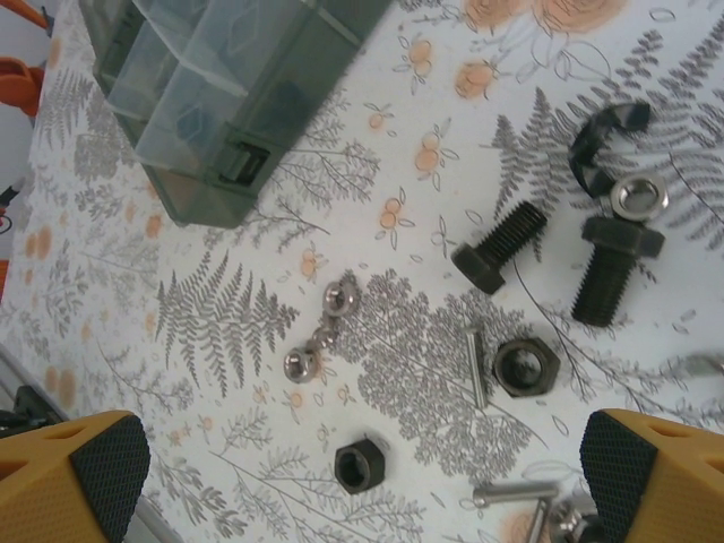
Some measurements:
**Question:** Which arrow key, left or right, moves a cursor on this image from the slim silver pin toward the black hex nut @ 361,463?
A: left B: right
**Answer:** A

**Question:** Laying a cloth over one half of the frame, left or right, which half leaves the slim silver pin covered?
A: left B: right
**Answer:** B

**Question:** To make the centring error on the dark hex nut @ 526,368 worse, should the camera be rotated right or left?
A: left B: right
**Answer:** A

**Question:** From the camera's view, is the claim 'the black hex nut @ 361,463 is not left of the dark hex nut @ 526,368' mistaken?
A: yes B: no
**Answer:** A

